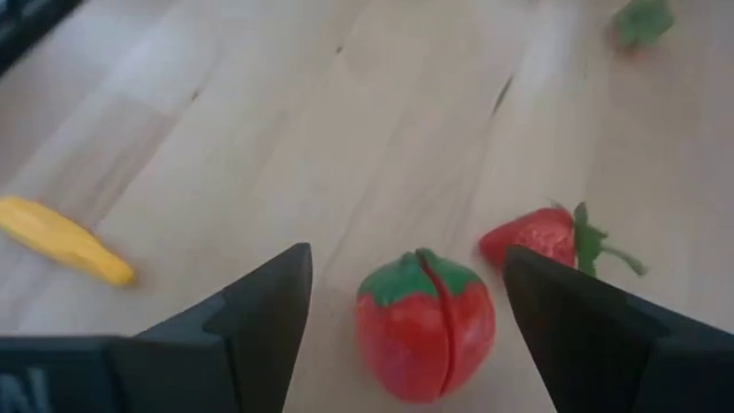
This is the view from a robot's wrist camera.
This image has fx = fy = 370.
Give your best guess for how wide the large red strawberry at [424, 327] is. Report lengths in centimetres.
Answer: A grasp on the large red strawberry at [424, 327] requires a jaw opening of about 4.5 cm.
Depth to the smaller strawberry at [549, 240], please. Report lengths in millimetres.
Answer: The estimated depth of the smaller strawberry at [549, 240] from the camera is 138 mm.
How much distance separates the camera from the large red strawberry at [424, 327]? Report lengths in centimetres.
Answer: The large red strawberry at [424, 327] lies at roughly 10.8 cm from the camera.
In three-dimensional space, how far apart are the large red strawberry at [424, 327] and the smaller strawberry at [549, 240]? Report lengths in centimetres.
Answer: The estimated distance from the smaller strawberry at [549, 240] to the large red strawberry at [424, 327] is 6.3 cm.
